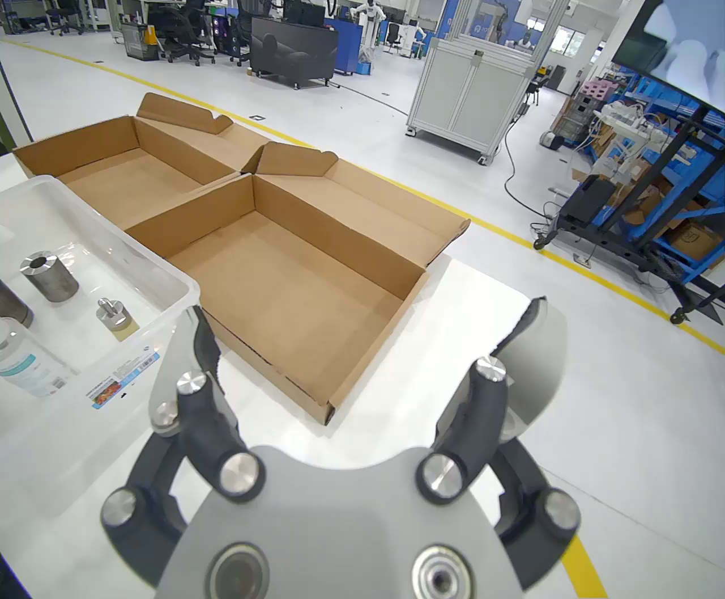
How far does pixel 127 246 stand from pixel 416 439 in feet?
1.172

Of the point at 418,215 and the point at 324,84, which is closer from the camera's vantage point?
the point at 418,215

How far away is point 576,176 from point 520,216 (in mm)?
1698

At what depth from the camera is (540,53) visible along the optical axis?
201.7cm

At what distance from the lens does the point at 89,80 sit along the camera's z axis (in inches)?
98.55

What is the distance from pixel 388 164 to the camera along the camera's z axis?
2.205 metres

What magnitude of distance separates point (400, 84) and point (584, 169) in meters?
3.405

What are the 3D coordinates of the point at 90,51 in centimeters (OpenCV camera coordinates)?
(-369.4, -340.4, 338.8)

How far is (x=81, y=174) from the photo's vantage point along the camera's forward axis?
0.466 m

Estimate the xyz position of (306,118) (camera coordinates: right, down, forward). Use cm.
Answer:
(-45.1, -172.6, 267.2)

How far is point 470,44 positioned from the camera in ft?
7.288

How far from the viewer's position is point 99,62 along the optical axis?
9.876 feet

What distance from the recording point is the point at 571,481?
79.5 centimetres

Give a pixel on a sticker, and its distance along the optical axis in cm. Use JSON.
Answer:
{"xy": [122, 382], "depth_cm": 20.5}

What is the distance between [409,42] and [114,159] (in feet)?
26.456

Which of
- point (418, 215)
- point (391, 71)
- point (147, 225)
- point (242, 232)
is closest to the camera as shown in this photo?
point (147, 225)

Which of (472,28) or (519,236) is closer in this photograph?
(519,236)

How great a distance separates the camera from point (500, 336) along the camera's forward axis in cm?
38.4
